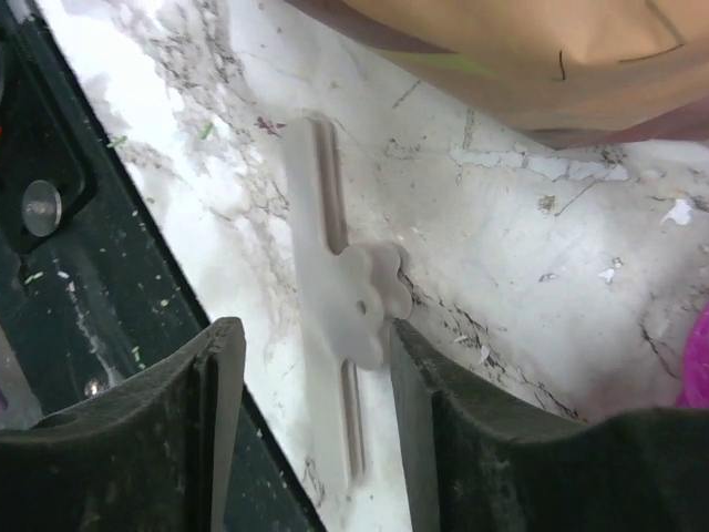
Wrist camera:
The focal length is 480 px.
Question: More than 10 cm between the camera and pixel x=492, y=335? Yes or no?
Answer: yes

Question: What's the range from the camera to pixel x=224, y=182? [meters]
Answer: It's about 0.215 m away.

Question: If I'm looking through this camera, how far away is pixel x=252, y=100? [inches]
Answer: The camera is 8.2 in from pixel x=252, y=100.

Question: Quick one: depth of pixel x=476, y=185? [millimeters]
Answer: Depth: 176 mm.

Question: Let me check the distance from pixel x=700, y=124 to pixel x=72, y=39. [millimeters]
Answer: I'd say 279 mm.

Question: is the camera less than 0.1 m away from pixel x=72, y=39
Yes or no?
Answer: no

